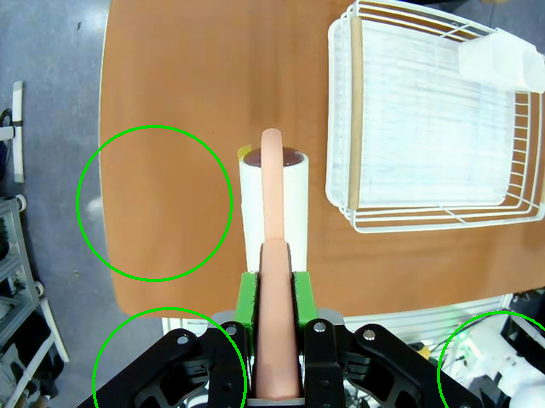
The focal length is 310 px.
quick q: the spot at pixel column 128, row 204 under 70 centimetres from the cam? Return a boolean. true
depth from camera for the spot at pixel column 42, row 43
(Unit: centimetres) Its depth is about 103.9 centimetres.
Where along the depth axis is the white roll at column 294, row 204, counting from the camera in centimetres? Roughly 16.8 centimetres from the viewpoint.
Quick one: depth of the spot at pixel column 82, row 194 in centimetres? It's 126.5 centimetres away.
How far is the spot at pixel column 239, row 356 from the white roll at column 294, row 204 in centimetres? I'd say 9.3 centimetres.
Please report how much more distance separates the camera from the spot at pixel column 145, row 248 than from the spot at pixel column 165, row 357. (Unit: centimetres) Approximately 40.5 centimetres.
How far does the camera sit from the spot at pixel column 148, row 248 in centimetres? Depth: 49.8 centimetres.
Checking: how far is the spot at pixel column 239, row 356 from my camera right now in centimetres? The spot at pixel column 239, row 356 sits about 9.5 centimetres away.
